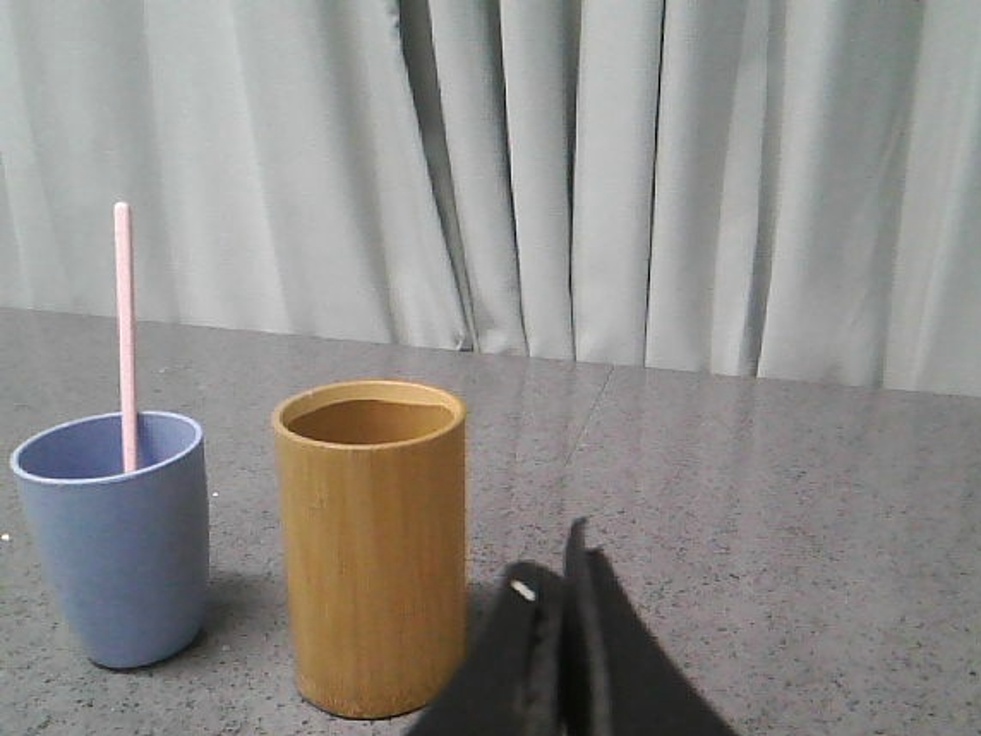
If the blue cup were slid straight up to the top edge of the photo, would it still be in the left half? yes
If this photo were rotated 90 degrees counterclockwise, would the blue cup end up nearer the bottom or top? bottom
